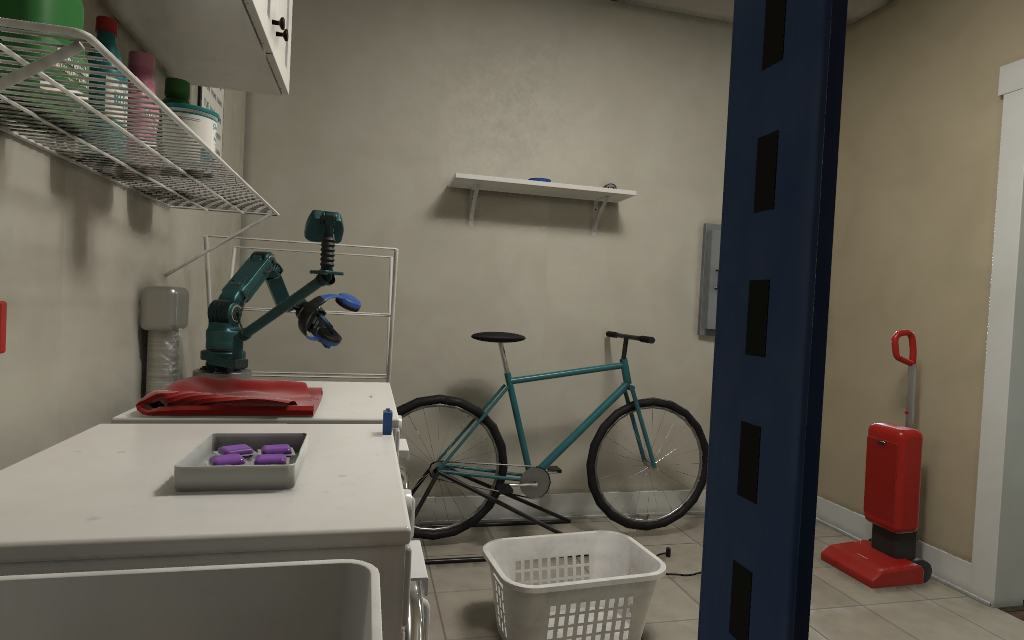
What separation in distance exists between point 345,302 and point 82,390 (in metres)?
0.69

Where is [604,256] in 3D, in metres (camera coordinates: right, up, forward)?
(0.492, 0.338, 3.193)

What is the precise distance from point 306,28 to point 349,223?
0.92 metres

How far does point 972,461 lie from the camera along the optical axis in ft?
8.28

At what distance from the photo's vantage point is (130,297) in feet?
4.97

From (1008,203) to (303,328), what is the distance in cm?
272.4

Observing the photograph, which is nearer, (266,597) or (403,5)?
(266,597)

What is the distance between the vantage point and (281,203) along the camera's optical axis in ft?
9.21

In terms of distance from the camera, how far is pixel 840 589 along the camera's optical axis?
8.204 ft

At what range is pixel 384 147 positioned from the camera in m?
2.91

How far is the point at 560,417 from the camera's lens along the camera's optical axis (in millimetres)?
3166

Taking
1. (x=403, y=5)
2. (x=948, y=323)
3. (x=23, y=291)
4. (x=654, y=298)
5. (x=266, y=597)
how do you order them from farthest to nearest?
(x=654, y=298)
(x=403, y=5)
(x=948, y=323)
(x=23, y=291)
(x=266, y=597)

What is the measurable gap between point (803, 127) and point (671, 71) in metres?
3.46

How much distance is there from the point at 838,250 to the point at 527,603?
2594mm

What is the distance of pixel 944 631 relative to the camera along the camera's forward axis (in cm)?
219.8

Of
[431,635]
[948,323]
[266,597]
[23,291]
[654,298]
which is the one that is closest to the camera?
[266,597]

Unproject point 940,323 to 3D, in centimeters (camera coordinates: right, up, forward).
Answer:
(192.1, -1.6, 269.0)

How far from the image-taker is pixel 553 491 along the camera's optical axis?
10.405ft

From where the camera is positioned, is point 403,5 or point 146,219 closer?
point 146,219

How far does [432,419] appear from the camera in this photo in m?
3.01

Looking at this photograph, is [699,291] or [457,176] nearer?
[457,176]

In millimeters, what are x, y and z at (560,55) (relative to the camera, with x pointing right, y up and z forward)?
(250, 1366, 3097)

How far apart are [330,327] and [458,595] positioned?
1.17 metres
